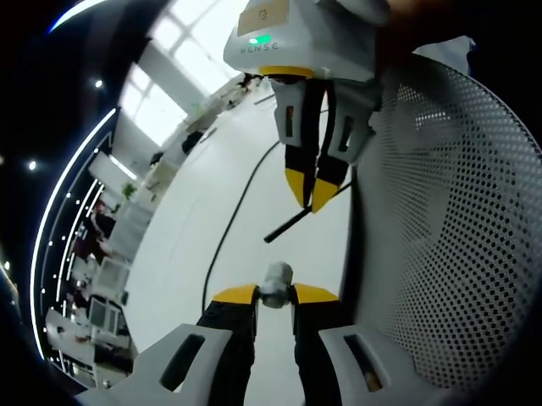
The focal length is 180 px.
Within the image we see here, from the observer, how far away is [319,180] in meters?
0.145

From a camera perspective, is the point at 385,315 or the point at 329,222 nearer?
the point at 385,315

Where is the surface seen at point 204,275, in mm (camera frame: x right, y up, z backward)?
(-173, -176, -398)

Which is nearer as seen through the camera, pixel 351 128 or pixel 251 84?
pixel 351 128

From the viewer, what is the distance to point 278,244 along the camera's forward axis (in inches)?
12.92

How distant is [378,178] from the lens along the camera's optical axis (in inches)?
10.34

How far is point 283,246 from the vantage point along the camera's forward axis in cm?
32.0

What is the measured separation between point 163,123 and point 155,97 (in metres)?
0.648

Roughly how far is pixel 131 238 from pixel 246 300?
1531mm

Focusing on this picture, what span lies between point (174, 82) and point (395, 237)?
3280mm

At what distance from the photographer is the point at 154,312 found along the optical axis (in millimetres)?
439

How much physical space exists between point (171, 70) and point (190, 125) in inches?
42.83

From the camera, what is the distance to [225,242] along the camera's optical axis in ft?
1.375

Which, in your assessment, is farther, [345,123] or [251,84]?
[251,84]

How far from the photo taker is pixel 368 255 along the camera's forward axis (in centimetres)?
22.6

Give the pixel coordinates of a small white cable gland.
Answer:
[276, 279]

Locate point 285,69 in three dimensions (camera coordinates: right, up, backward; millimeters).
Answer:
(5, 63, -67)

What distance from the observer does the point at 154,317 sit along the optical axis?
0.425 m
